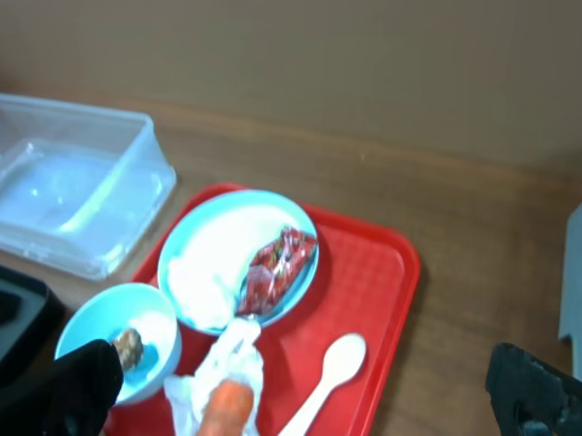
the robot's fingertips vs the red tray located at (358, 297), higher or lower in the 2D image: lower
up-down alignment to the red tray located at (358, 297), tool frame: 17.8 centimeters down
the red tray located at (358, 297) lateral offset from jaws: 5.8 centimeters to the right
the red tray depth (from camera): 41.4 centimeters
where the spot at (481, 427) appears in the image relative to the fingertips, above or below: below
